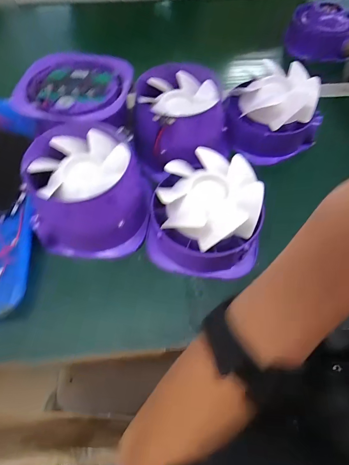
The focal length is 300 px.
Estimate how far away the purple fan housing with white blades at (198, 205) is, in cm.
34.1
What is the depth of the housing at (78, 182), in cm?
34.9
